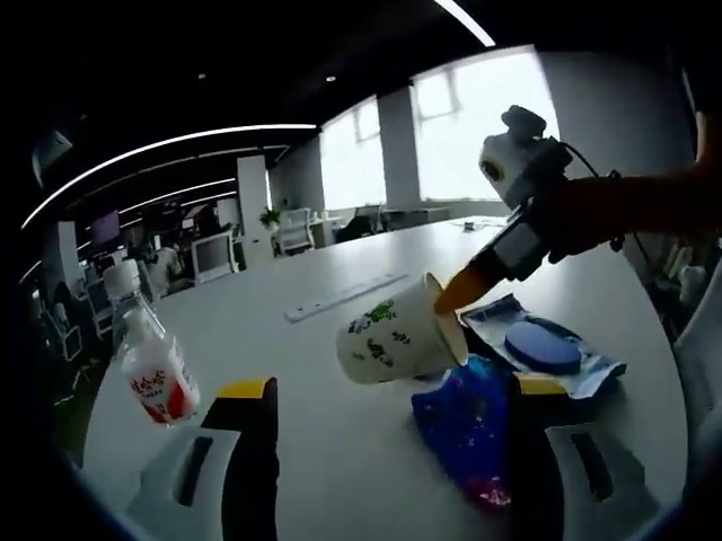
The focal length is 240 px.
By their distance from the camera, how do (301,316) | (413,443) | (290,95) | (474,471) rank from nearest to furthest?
(474,471) < (413,443) < (301,316) < (290,95)

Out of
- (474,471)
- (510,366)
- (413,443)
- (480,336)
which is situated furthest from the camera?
(480,336)

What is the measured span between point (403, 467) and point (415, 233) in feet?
3.53

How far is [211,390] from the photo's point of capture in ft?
0.69

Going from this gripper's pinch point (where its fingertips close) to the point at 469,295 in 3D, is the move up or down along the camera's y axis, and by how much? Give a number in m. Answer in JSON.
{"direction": "up", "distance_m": 0.037}

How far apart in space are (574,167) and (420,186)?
6.098 ft

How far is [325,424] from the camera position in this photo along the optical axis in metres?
0.18

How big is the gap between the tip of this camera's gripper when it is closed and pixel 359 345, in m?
0.05

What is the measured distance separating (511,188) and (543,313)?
232 mm

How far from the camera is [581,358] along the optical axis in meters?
0.19

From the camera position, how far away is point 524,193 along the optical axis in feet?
0.56

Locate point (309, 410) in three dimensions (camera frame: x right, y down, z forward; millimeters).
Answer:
(-72, 127, 196)

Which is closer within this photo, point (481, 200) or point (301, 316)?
point (301, 316)

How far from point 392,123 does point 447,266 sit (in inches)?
119.42

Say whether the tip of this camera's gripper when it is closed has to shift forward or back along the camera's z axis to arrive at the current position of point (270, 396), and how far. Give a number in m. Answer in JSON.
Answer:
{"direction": "back", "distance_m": 0.037}

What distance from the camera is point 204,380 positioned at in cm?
22.6

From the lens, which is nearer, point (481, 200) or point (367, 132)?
point (481, 200)

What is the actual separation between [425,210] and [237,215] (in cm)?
455.2

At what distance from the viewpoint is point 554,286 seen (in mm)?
397

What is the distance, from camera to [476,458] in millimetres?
123

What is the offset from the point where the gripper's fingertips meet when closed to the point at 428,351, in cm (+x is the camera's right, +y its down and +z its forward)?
(3.0, -0.5, 1.8)

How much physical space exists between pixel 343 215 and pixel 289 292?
3549 mm

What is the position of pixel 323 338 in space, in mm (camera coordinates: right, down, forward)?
(-87, 87, 325)

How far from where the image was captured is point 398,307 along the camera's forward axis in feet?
0.52

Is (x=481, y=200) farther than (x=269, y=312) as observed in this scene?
Yes

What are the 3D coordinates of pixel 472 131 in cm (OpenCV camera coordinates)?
(94.1, -157.5, 209.6)

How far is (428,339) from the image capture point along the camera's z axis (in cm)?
14.1
